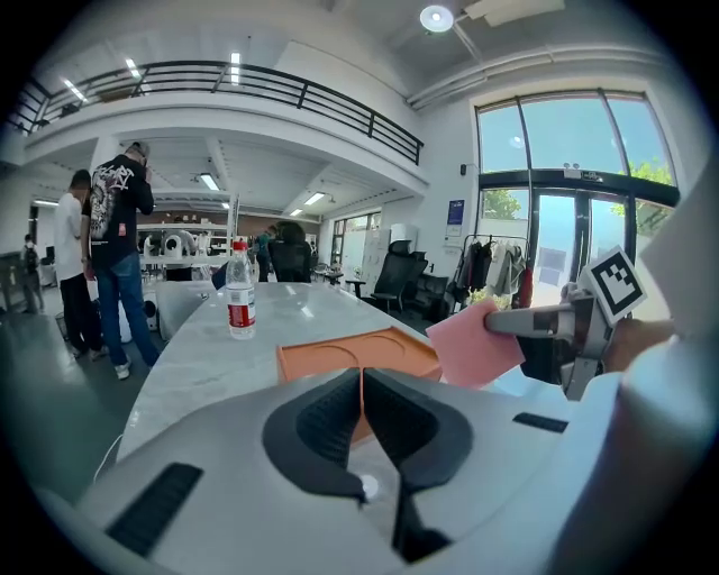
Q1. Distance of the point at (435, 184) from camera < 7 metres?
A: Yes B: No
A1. A

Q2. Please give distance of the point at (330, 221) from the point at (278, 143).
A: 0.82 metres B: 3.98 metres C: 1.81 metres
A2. B

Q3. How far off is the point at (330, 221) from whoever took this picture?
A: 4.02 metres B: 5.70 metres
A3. B

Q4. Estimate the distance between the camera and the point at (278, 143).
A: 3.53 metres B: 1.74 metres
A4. B

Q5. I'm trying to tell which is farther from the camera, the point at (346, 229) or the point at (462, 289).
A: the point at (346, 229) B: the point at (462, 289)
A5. A

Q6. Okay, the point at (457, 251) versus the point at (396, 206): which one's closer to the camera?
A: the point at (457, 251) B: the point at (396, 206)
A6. A

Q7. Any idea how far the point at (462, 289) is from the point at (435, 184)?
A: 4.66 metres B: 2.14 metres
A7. B

